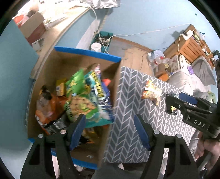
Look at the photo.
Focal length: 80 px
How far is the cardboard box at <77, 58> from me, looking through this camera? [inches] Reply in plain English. The cardboard box at <77, 58> is at a depth of 9.7 inches.
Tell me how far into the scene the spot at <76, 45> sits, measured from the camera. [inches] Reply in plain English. Measured from the camera, the spot at <76, 45> is 24.5 inches away.
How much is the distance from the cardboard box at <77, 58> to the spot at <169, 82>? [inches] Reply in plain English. Taking depth into account, the cardboard box at <77, 58> and the spot at <169, 82> are 47.2 inches apart.
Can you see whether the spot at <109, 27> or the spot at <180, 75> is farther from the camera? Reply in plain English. When the spot at <109, 27> and the spot at <180, 75> are compared by camera distance, the farther is the spot at <109, 27>.
